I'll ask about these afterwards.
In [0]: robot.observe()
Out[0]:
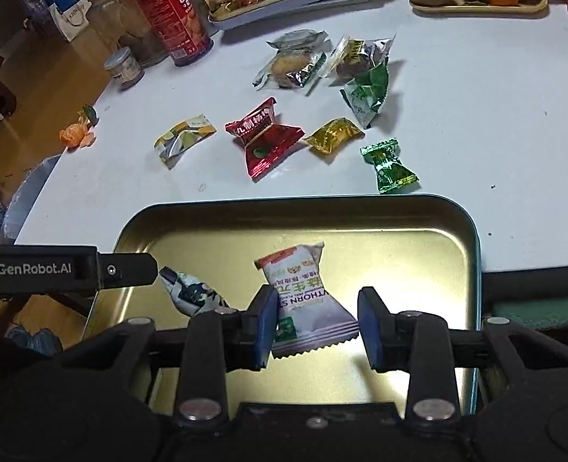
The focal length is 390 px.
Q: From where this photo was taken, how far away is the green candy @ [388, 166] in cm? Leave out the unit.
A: 31.3
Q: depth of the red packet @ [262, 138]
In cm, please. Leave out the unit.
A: 37.2
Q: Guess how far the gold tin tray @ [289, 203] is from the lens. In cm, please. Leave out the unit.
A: 30.4
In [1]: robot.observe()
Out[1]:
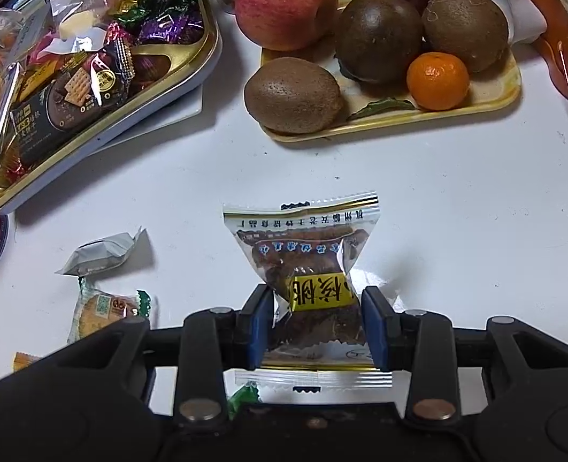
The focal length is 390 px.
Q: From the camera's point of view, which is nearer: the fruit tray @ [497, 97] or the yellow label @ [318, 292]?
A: yellow label
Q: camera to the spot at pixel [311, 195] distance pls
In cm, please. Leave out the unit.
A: 25.7
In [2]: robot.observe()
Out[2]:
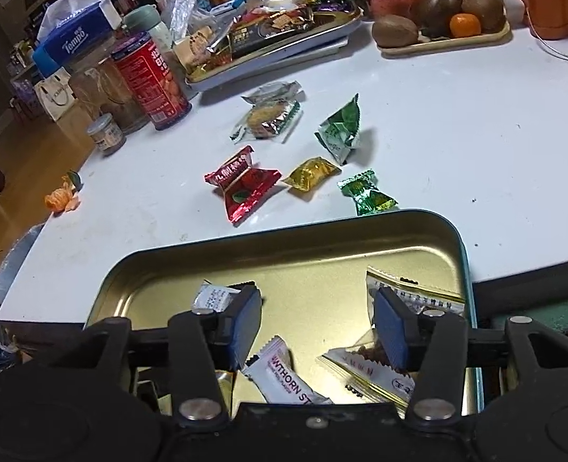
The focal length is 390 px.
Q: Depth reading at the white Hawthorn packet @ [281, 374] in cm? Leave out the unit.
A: 23.3
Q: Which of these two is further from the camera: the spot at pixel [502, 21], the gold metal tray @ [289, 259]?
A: spot at pixel [502, 21]
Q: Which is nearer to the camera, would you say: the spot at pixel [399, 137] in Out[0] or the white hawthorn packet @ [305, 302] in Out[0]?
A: white hawthorn packet @ [305, 302] in Out[0]
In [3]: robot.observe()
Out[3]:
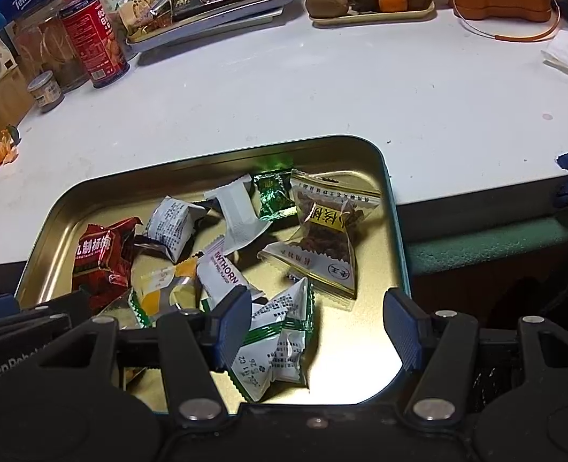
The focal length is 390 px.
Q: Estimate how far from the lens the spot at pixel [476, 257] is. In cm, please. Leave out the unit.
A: 29.6
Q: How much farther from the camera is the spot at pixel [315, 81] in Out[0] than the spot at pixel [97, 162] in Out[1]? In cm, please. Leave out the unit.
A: 9.0
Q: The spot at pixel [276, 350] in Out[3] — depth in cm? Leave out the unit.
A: 20.7
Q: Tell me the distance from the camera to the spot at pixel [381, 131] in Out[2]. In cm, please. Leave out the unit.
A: 38.5
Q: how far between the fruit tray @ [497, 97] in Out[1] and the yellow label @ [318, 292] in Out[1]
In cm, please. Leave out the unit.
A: 19.1
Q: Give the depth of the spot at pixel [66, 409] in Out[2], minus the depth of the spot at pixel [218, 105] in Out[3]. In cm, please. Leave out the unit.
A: -38.9
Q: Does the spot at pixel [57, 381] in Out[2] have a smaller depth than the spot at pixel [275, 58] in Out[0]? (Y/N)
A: Y
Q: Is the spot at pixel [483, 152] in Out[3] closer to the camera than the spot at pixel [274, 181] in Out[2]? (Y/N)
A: Y
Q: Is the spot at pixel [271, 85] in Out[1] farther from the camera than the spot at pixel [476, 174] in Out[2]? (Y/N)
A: N
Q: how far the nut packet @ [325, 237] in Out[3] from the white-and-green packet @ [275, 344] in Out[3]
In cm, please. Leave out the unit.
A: 7.6
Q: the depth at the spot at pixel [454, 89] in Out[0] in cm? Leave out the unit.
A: 34.9
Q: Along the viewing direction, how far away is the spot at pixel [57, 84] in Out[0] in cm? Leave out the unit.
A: 188.7
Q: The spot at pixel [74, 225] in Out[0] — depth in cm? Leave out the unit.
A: 47.1
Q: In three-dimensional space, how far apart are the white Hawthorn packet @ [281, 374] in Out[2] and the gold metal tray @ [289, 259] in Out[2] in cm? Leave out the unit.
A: 10.0
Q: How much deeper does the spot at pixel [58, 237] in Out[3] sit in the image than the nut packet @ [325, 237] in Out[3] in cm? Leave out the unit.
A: 9.1
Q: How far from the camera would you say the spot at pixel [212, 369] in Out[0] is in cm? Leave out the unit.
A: 7.2
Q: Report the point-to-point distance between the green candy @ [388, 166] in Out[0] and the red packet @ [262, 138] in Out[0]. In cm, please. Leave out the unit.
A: 12.5
